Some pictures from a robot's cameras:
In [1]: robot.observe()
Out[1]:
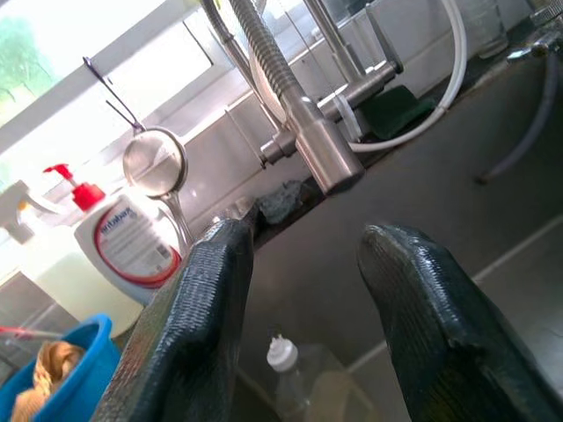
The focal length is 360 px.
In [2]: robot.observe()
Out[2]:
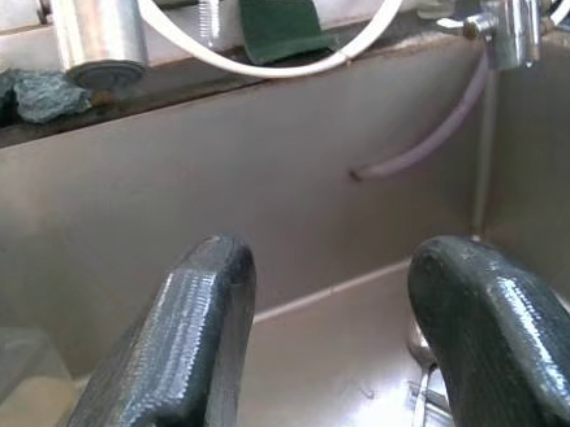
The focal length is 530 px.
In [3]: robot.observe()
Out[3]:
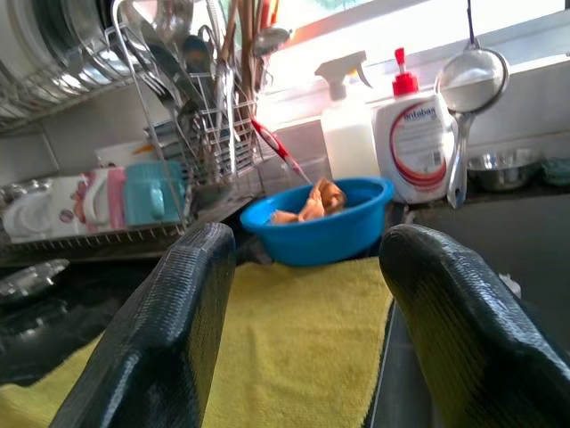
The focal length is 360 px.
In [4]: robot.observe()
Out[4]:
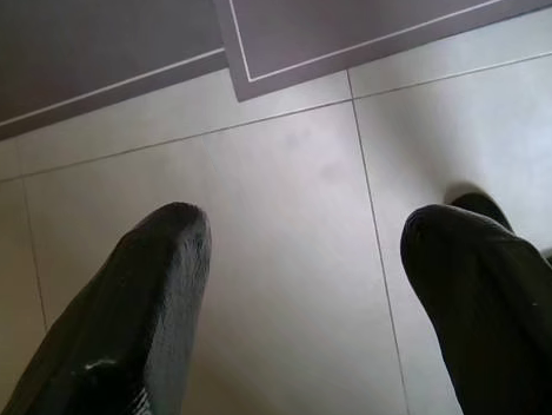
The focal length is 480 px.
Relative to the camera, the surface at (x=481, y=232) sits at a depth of 77 millimeters.
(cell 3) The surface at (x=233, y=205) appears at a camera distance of 566 millimeters.
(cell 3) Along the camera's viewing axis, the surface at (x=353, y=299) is 274 millimeters out.
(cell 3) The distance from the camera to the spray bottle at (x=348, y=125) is 488 millimeters.
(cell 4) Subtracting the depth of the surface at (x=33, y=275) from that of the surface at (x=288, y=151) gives -175 millimeters.
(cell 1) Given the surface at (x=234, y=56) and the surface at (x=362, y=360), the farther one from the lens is the surface at (x=362, y=360).
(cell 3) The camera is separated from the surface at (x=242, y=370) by 221 millimeters.
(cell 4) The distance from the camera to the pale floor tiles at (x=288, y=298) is 676 millimeters.
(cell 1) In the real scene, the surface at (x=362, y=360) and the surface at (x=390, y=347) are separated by 398 millimeters, point to point.
